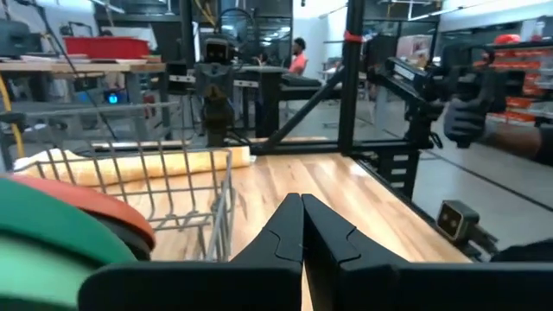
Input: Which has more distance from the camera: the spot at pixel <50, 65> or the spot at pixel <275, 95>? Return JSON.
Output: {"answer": "spot at pixel <50, 65>"}
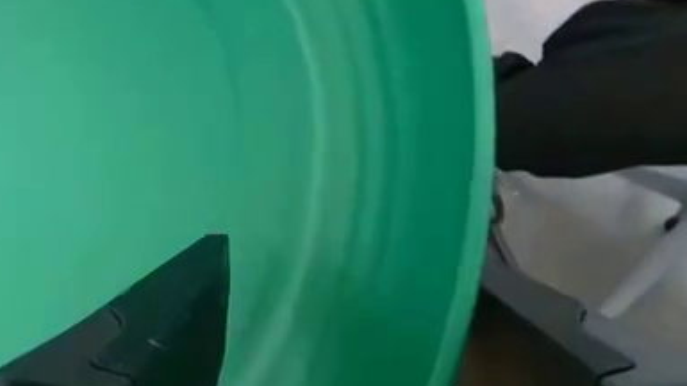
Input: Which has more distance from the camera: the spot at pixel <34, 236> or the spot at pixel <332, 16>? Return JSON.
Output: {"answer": "spot at pixel <34, 236>"}
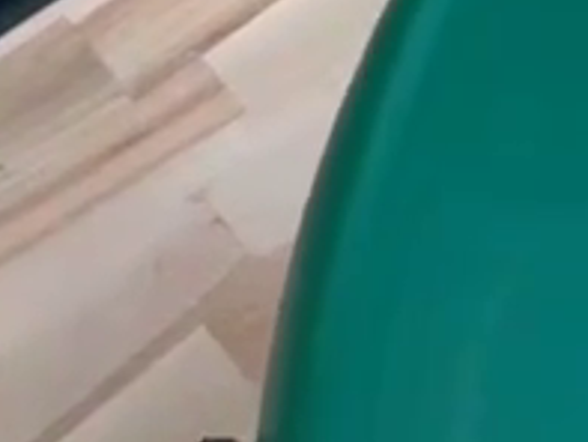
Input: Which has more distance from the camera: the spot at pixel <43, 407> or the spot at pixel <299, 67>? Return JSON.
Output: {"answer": "spot at pixel <299, 67>"}
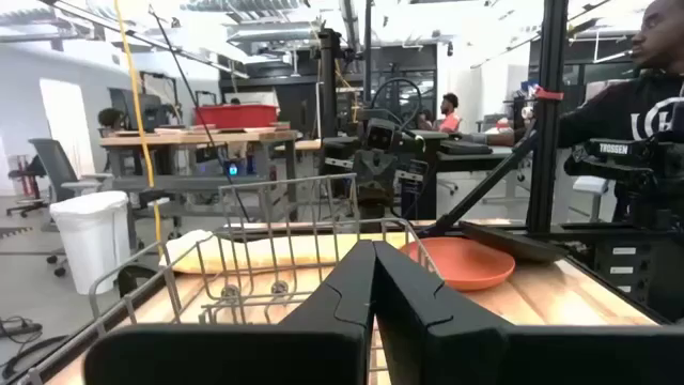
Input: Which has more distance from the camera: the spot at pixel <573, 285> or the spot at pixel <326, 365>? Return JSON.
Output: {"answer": "spot at pixel <573, 285>"}
